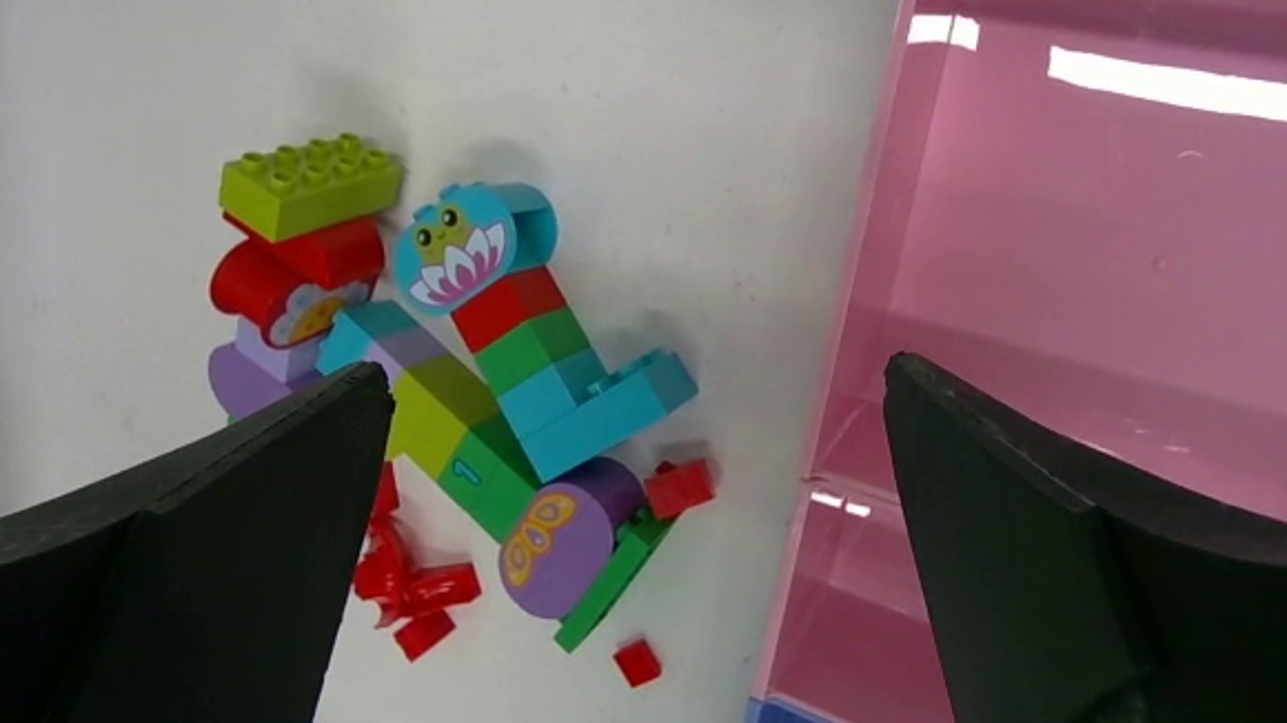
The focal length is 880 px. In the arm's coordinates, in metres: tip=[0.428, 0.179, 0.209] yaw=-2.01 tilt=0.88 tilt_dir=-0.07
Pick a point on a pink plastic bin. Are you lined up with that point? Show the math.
Pink plastic bin: at (1112, 225)
Spot straight below the gripper: (854, 283)
Offset right in the picture ≈ 0.083 m
Offset up in the picture ≈ 0.021 m
Picture right, in the arm's axes = (cos(yaw), sin(yaw)) = (cos(-2.01), sin(-2.01)) = (-0.425, -0.905)
Picture up, in the arm's axes = (-sin(yaw), cos(yaw)) = (0.905, -0.425)
Move = offset right · picture right + offset up · picture up = 0.083 · (-0.425, -0.905) + 0.021 · (0.905, -0.425) = (-0.016, -0.084) m
Target = tip + move = (0.428, 0.179) + (-0.016, -0.084) = (0.412, 0.095) m
Length of the move = √((-0.016)² + (-0.084)²) = 0.086 m
Lined up (within 0.02 m)? 0.086 ≥ 0.02, so no
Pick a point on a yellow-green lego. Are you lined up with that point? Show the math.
Yellow-green lego: at (289, 191)
Spot straight below the gripper: (854, 283)
Offset right in the picture ≈ -0.197 m
Offset up in the picture ≈ 0.036 m
Picture right, in the arm's axes = (cos(yaw), sin(yaw)) = (cos(-2.01), sin(-2.01)) = (-0.425, -0.905)
Picture up, in the arm's axes = (-sin(yaw), cos(yaw)) = (0.905, -0.425)
Move = offset right · picture right + offset up · picture up = -0.197 · (-0.425, -0.905) + 0.036 · (0.905, -0.425) = (0.116, 0.163) m
Target = tip + move = (0.428, 0.179) + (0.116, 0.163) = (0.544, 0.342) m
Length of the move = √(0.116² + 0.163²) = 0.200 m
Lined up (within 0.02 m)? 0.200 ≥ 0.02, so no
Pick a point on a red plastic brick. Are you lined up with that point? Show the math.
Red plastic brick: at (520, 296)
Spot straight below the gripper: (854, 283)
Offset right in the picture ≈ -0.122 m
Offset up in the picture ≈ -0.006 m
Picture right, in the arm's axes = (cos(yaw), sin(yaw)) = (cos(-2.01), sin(-2.01)) = (-0.425, -0.905)
Picture up, in the arm's axes = (-sin(yaw), cos(yaw)) = (0.905, -0.425)
Move = offset right · picture right + offset up · picture up = -0.122 · (-0.425, -0.905) + (-0.006) · (0.905, -0.425) = (0.046, 0.113) m
Target = tip + move = (0.428, 0.179) + (0.046, 0.113) = (0.474, 0.292) m
Length of the move = √(0.046² + 0.113²) = 0.122 m
Lined up (within 0.02 m)? 0.122 ≥ 0.02, so no
